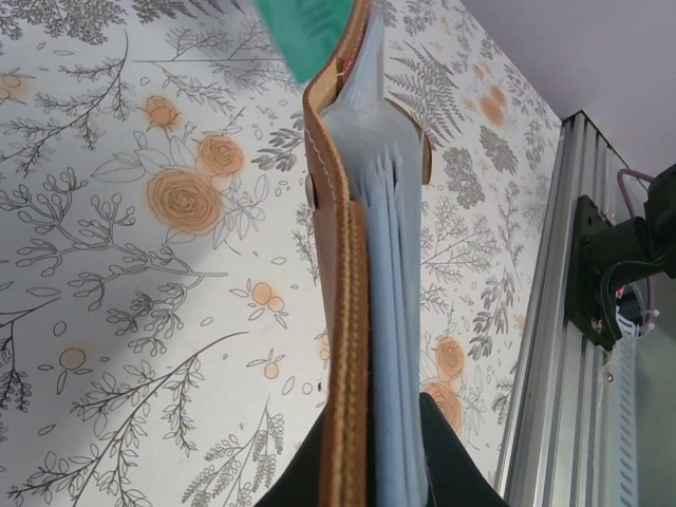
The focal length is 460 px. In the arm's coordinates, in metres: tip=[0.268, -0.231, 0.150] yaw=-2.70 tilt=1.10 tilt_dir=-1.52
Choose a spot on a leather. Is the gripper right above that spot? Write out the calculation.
Leather: at (345, 349)
Where the gripper would land: (183, 468)
Gap right in the picture ≈ -0.025 m (measured parallel to the ground, though from here the point appears right of the landing spot)
Gap up in the picture ≈ 0.003 m
Picture right, in the arm's axes = (cos(yaw), sin(yaw)) = (cos(-2.70), sin(-2.70)) = (-0.904, -0.427)
Picture up, in the arm's axes = (-sin(yaw), cos(yaw)) = (0.427, -0.904)
Move = gap right × picture right + gap up × picture up = -0.025 × (-0.904, -0.427) + 0.003 × (0.427, -0.904) = (0.024, 0.008) m
Target = tip + move = (0.268, -0.231) + (0.024, 0.008) = (0.292, -0.223) m
Length of the move = √(0.024² + 0.008²) = 0.025 m
Lined up (within 0.02 m)? 0.025 ≥ 0.02, so no
